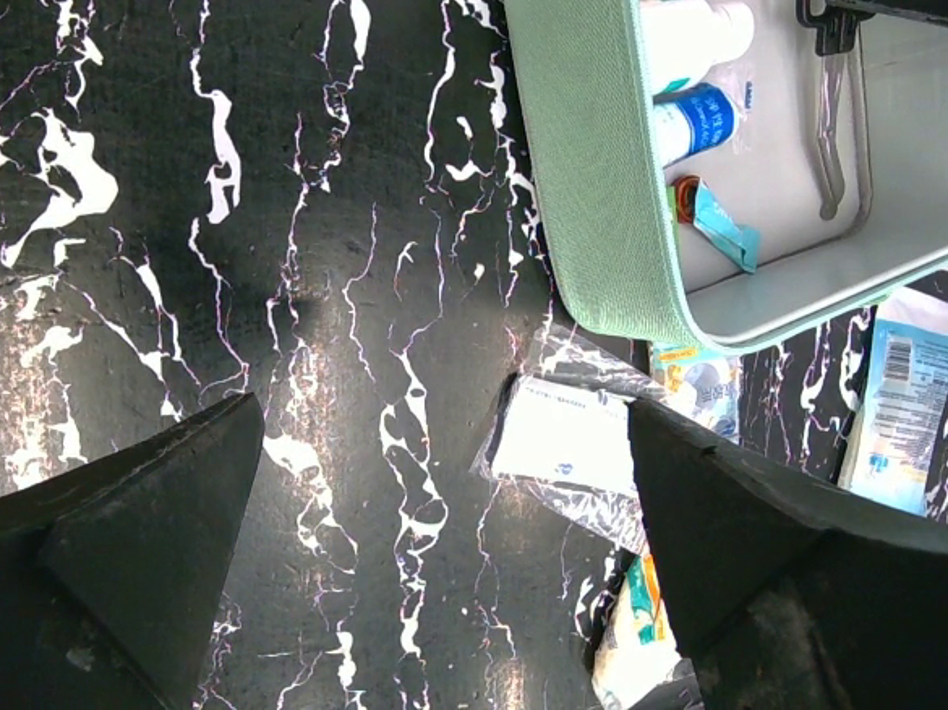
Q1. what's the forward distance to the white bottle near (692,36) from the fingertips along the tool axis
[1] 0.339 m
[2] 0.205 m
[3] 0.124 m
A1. 2

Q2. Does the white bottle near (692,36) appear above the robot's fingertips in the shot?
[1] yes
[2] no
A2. 1

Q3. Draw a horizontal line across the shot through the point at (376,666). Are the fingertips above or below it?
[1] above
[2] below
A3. 1

